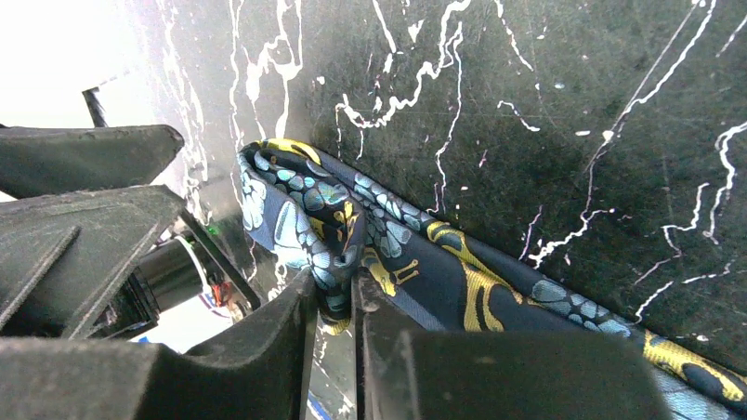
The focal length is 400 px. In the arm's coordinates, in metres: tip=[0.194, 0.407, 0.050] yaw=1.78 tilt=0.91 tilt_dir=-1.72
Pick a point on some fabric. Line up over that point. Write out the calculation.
Fabric: at (324, 217)
Where the gripper would land: (371, 253)
Error right in the image ~ -0.014 m
Error up in the image ~ 0.014 m
Image right, in the arm's axes = (cos(yaw), sin(yaw)) = (cos(1.78), sin(1.78)) = (-0.208, 0.978)
Image up, in the arm's axes = (-sin(yaw), cos(yaw)) = (-0.978, -0.208)
Move = error right * image right + error up * image up = -0.014 * (-0.208, 0.978) + 0.014 * (-0.978, -0.208) = (-0.011, -0.017) m
Goal = tip + move = (0.194, 0.407) + (-0.011, -0.017) = (0.183, 0.390) m
Distance to move = sqrt((-0.011)**2 + (-0.017)**2) = 0.02025 m
Lined up to begin with (within 0.02 m)? 0.02025 >= 0.02, so no
